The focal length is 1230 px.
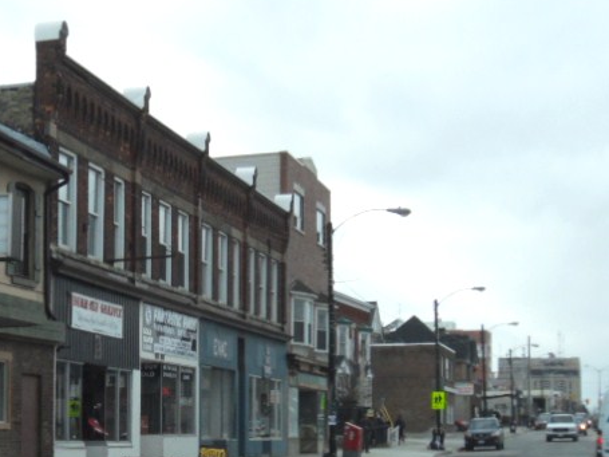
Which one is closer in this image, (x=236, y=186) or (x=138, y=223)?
(x=138, y=223)

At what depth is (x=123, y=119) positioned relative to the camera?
30.3 metres

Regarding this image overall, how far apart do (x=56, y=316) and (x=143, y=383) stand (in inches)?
234

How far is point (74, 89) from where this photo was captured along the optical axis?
1085 inches

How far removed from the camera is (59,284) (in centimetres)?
2609

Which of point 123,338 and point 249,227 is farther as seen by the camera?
point 249,227

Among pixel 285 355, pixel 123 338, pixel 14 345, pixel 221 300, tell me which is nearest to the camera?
pixel 14 345

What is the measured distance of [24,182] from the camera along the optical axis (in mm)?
24585

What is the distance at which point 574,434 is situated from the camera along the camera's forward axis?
2925 inches

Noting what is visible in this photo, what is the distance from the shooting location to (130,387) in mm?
30218

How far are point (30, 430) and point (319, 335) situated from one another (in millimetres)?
26192

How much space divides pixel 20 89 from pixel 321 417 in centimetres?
2717

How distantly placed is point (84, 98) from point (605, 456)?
49.8ft

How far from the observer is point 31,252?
81.8 feet

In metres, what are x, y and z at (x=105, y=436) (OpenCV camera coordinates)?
(-4.65, 4.84, 28.40)

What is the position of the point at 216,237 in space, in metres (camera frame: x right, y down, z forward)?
(-2.70, 0.28, 37.68)

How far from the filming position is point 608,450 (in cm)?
3044

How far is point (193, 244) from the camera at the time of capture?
35470 millimetres

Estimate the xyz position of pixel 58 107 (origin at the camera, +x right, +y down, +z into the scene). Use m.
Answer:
(-5.35, -2.63, 26.66)

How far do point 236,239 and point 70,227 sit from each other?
12996mm

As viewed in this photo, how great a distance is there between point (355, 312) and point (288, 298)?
1865 centimetres

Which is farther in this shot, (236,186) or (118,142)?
(236,186)

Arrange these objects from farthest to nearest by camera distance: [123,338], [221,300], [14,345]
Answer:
[221,300] → [123,338] → [14,345]
